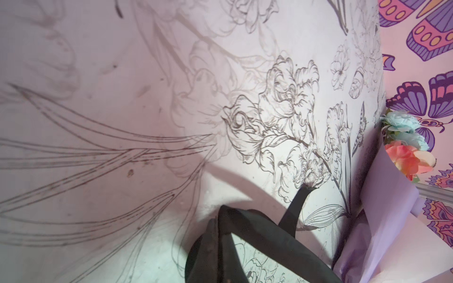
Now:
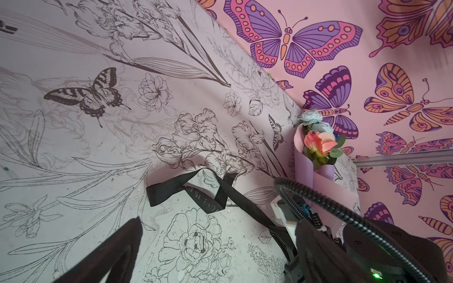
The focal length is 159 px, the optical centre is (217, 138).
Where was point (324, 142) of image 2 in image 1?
[421, 165]
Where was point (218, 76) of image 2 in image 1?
[340, 7]
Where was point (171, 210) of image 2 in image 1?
hidden
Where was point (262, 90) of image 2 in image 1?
[369, 59]
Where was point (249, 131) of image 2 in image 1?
[342, 120]
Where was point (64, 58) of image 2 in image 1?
out of view
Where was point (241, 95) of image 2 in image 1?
[351, 58]
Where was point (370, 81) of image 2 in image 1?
out of view
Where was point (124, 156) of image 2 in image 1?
[166, 120]
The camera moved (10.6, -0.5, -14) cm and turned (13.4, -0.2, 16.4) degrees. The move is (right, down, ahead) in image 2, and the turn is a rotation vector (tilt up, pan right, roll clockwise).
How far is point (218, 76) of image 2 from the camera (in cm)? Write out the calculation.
In image 1: (340, 7)
Lens distortion: small, but non-square pixels can throw off triangulation
Depth ≈ 36.4 cm
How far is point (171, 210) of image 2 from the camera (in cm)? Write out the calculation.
In image 1: hidden, so can't triangulate
Depth ≈ 25.0 cm
